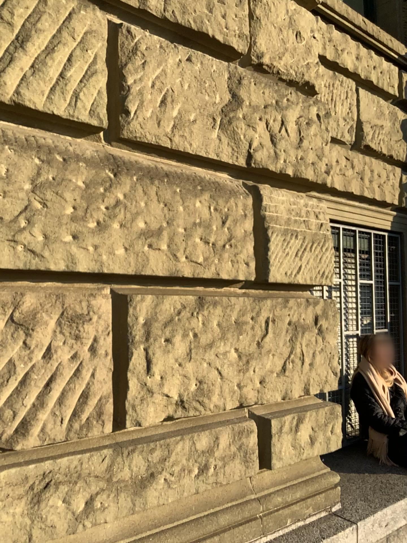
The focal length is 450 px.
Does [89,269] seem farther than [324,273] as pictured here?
No

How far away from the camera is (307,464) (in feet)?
6.86

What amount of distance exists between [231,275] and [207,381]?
16.6 inches

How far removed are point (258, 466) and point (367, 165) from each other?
2226mm

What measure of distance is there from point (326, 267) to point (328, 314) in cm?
23

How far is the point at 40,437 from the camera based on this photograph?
1.30m

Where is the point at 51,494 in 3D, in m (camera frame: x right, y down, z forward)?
(-0.44, 0.66, 1.32)

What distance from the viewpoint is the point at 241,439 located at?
180cm

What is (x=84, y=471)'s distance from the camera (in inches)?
54.4

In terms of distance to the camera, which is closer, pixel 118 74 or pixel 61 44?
pixel 61 44

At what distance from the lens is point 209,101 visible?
188 centimetres

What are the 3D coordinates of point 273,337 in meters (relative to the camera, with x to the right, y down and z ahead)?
(0.30, 0.31, 1.94)

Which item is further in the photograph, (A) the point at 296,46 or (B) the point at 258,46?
(A) the point at 296,46

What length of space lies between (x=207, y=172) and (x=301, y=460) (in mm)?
1335

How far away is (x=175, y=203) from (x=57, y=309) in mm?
590

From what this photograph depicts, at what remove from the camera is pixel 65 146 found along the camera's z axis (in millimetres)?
1446

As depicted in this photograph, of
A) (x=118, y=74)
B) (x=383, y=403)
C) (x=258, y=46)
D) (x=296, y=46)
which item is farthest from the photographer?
(x=383, y=403)

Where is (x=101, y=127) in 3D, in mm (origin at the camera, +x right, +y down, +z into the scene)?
(-350, -479, 1572)

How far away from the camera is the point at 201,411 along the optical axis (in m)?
1.72

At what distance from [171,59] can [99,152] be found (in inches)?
22.3

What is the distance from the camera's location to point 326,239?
7.36 ft

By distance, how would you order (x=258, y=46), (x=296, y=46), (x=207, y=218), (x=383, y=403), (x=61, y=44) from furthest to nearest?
(x=383, y=403), (x=296, y=46), (x=258, y=46), (x=207, y=218), (x=61, y=44)

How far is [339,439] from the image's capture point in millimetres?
2191
